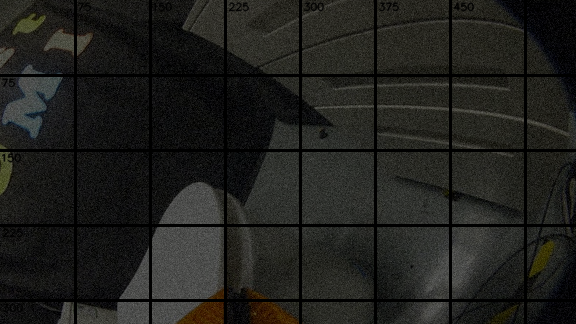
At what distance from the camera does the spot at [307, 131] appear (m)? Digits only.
0.977
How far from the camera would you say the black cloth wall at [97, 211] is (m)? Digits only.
0.764
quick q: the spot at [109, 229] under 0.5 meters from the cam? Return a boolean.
False
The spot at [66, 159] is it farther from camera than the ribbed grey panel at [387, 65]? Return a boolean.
True
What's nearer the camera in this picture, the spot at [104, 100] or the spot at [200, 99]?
spot at [104, 100]
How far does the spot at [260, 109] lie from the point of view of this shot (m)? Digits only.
1.210
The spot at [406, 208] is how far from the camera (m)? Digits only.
0.513
